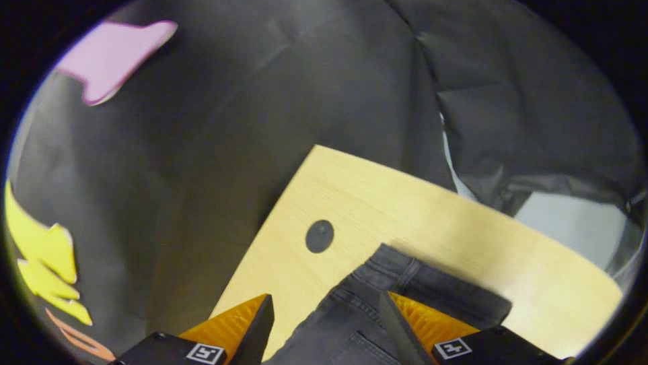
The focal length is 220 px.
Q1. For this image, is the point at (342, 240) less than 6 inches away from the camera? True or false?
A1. false

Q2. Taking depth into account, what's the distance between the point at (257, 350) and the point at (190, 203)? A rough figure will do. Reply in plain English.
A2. I'd say 12 inches.

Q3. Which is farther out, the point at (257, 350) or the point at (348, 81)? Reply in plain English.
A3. The point at (348, 81) is more distant.

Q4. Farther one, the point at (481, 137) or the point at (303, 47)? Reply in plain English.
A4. The point at (481, 137), it's more distant.

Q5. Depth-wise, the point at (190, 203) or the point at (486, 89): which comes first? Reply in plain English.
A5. The point at (190, 203) is nearer.

